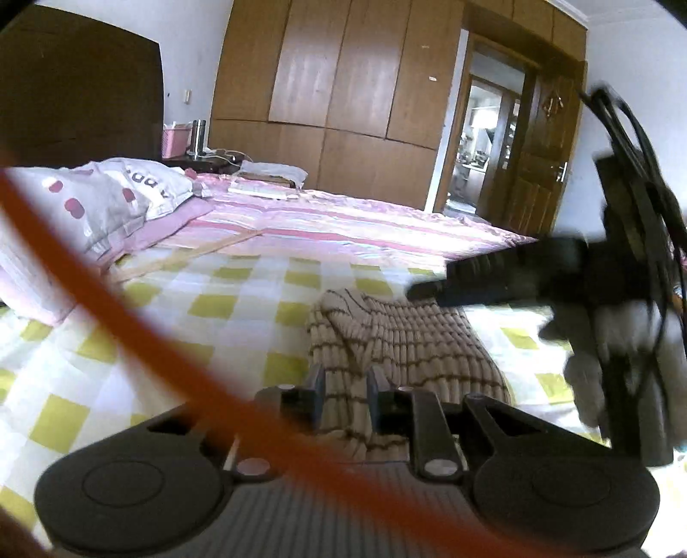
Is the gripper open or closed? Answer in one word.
Open
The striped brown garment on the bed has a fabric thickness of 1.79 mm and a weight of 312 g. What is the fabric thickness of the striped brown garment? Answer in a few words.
1.79 mm
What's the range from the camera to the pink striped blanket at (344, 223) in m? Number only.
0.849
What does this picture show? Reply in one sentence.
A gripper is held over a bed with a checked sheet and a striped brown garment on it, in a bedroom with wooden cabinets and an open door behind.
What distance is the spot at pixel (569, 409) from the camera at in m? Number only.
0.310
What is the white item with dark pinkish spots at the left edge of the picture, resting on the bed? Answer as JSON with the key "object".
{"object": "pillow"}
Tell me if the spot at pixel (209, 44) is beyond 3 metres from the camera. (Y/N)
N
